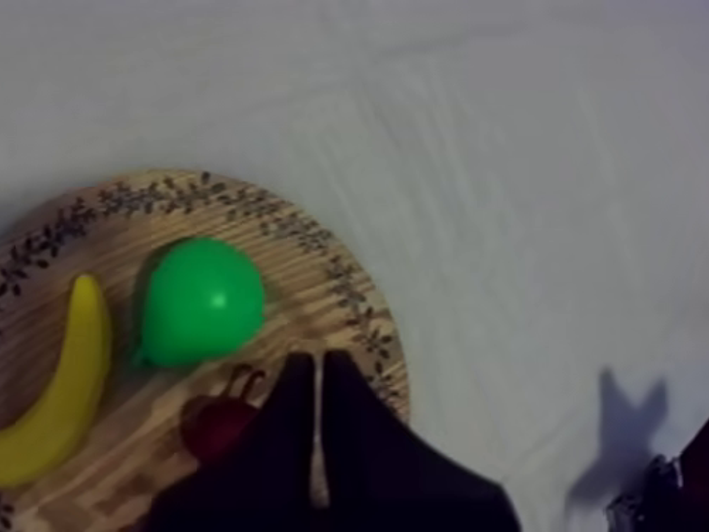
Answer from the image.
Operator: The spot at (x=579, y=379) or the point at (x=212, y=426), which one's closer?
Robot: the point at (x=212, y=426)
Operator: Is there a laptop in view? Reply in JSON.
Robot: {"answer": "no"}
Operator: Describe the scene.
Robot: A round wooden board or plate with a dark leafy border rests on a pale cloth. On it are a yellow banana, a shiny green rounded object and a dark red object, partly hidden by the dark gripper fingers. Another dark object and a shadow appear at the lower right.
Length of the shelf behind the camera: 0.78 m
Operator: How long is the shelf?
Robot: 0.78 m
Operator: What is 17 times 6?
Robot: 17 times 6 is 102.
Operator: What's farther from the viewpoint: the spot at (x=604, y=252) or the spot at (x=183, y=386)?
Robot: the spot at (x=604, y=252)
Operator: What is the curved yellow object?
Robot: It is a banana, possibly a toy one.
